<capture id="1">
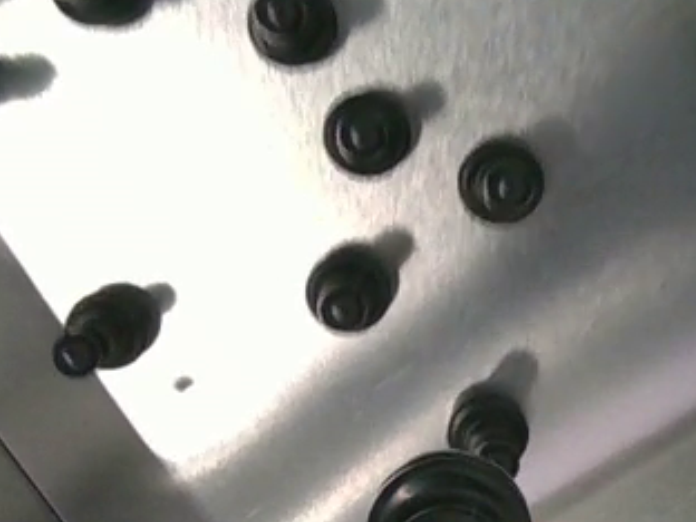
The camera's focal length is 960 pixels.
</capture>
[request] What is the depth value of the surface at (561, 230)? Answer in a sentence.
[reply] The depth is 18.1 centimetres.
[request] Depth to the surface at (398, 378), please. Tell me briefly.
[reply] Close to 18.6 centimetres.
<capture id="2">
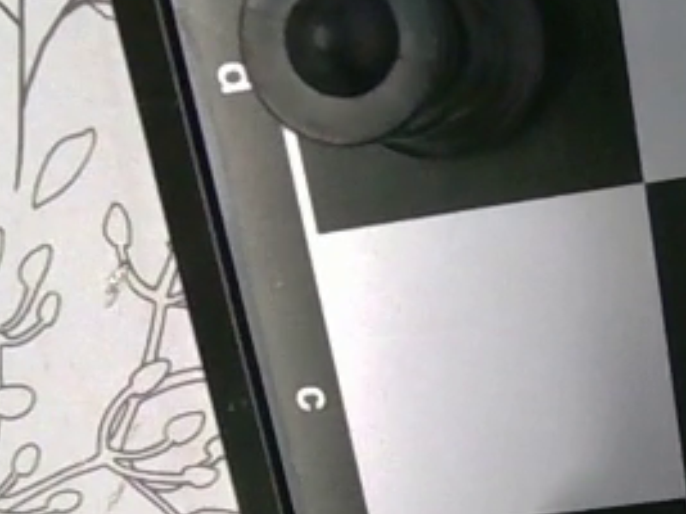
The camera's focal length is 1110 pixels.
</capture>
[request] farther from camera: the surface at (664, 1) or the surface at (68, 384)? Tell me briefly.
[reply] The surface at (68, 384), by depth.
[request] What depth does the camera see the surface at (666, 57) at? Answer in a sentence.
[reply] I'd say 9.9 centimetres.
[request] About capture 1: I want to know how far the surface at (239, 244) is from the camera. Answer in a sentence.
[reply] The camera is 18.5 centimetres from the surface at (239, 244).
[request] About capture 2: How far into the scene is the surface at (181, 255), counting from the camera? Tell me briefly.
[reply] Around 11.6 centimetres.
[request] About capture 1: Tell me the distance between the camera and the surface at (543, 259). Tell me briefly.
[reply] Estimated at 18.2 centimetres.
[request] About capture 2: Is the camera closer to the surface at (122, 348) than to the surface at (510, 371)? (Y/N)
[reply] N
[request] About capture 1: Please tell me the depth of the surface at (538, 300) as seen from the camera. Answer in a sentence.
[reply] That's 18.3 centimetres.
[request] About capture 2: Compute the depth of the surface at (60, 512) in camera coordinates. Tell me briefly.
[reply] 14.2 centimetres from the camera.
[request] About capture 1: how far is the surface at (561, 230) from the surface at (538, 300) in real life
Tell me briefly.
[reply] 1.4 centimetres
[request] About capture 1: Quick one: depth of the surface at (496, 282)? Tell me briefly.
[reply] 18.3 centimetres from the camera.
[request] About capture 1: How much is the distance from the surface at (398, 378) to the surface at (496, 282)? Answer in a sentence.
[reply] The distance is about 2.7 centimetres.
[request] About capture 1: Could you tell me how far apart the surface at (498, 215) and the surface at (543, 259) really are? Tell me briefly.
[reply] Roughly 1.6 centimetres.
